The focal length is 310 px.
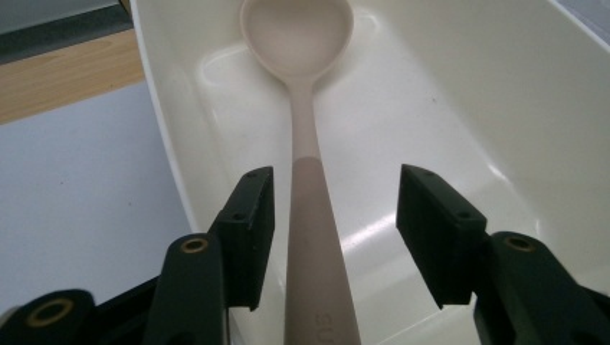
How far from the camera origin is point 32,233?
0.20 m

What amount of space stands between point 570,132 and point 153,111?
0.917 ft

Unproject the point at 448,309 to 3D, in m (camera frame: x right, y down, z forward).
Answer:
(0.085, 0.082, 0.184)

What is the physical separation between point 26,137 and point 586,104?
36.5cm

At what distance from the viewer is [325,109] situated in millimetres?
246

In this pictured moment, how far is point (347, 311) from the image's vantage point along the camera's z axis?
0.08m

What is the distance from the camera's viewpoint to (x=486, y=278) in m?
0.07

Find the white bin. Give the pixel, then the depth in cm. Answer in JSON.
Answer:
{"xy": [446, 108], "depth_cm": 24.5}

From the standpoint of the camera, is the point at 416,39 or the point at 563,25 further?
the point at 416,39

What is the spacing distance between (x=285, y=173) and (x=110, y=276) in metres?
0.13

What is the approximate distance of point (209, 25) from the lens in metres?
0.25

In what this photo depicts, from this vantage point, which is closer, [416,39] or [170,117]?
[170,117]

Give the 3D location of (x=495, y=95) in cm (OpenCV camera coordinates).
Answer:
(13.0, -5.3, 21.1)

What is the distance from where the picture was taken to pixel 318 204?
0.359ft

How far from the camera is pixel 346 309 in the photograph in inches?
3.08

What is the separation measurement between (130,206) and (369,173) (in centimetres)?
16.7

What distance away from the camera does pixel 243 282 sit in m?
0.07

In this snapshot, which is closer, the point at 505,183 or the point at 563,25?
the point at 563,25
